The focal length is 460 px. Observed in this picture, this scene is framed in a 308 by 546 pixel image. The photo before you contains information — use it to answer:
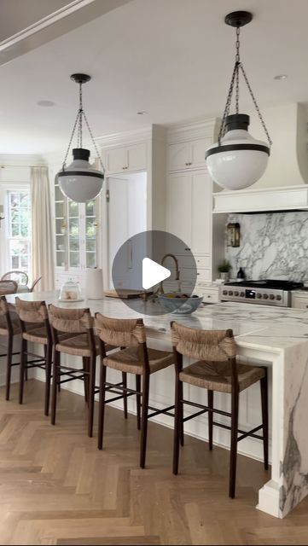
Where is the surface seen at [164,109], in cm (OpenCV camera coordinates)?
(10, -166, 466)

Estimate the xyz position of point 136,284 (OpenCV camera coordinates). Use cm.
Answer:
(-25, 16, 628)

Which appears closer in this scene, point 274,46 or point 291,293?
point 274,46

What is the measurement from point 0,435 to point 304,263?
3294mm

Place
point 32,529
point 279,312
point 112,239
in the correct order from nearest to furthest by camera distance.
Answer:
point 32,529 < point 279,312 < point 112,239

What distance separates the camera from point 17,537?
6.67 ft

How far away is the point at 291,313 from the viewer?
312 cm

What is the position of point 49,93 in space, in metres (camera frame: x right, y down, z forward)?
(-0.94, -1.63, 4.15)

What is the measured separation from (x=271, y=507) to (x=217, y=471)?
46 cm

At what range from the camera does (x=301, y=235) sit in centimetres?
475

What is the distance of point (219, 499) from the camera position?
235cm

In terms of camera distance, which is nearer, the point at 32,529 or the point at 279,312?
the point at 32,529

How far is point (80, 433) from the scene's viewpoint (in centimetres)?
315

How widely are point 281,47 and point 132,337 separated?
225 cm

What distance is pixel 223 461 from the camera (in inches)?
108

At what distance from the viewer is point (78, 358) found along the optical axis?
13.0 feet

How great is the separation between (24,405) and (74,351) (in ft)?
2.83

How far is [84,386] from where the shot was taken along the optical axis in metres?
3.84

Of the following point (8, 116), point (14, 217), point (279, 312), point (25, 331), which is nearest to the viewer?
point (279, 312)

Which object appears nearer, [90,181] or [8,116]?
[90,181]

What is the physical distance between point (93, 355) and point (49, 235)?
4740 millimetres

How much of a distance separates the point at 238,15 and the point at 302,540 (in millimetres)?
2825

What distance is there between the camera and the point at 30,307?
3484 mm
